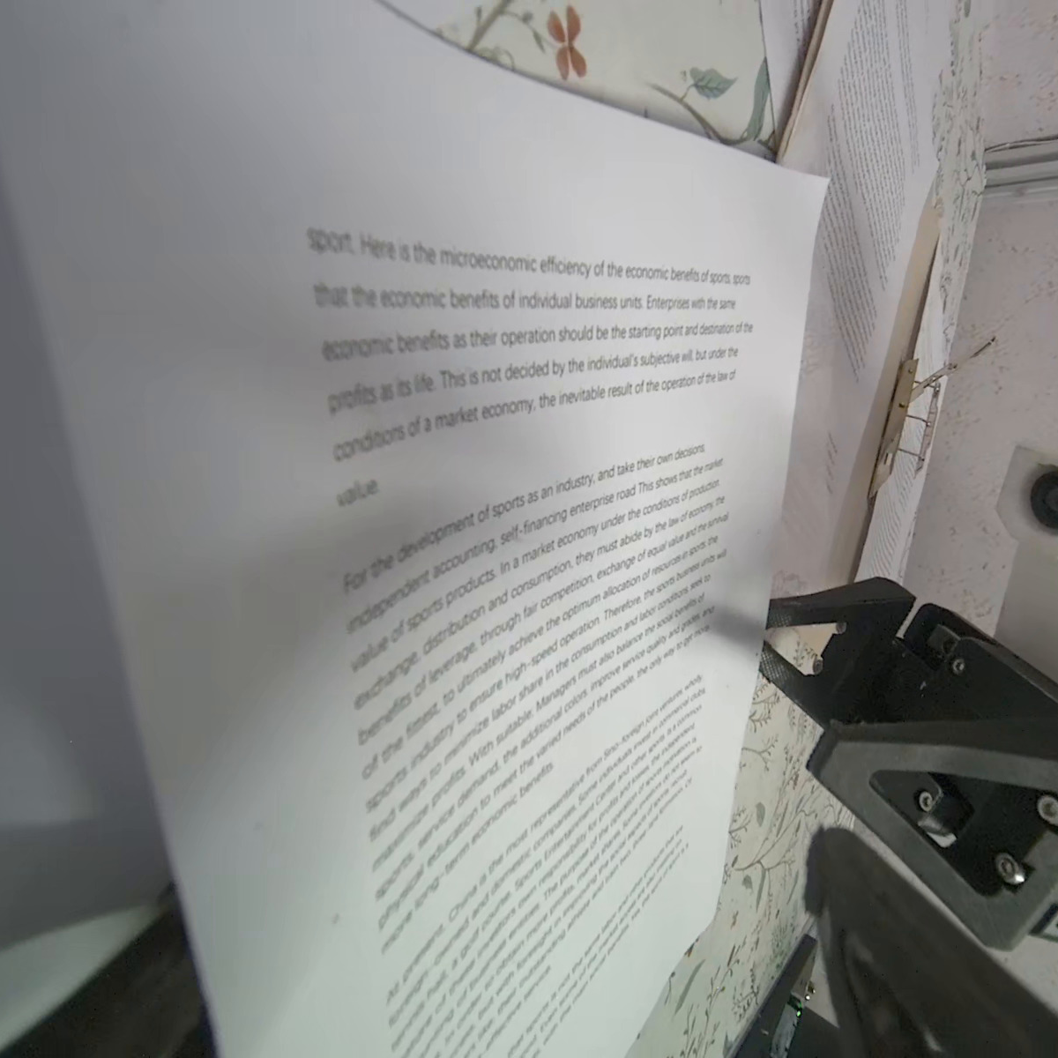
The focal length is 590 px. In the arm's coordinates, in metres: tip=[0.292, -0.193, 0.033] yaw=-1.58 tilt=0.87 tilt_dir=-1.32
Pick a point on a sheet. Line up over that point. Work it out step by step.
Sheet: at (420, 306)
Going straight down, the gripper lands at: (407, 763)
Error right in the image: about 0.008 m
Error up in the image: about 0.080 m
Image right, in the arm's axes = (cos(yaw), sin(yaw)) = (cos(-1.58), sin(-1.58)) = (-0.009, -1.000)
Image up, in the arm's axes = (-sin(yaw), cos(yaw)) = (1.000, -0.009)
Move = error right * image right + error up * image up = 0.008 * (-0.009, -1.000) + 0.080 * (1.000, -0.009) = (0.080, -0.009) m
New position = tip + move = (0.292, -0.193) + (0.080, -0.009) = (0.372, -0.202) m
Length of the move = sqrt(0.080^2 + (-0.009)^2) = 0.081 m
Already lined up (within 0.02 m)? 0.081 >= 0.02, so no
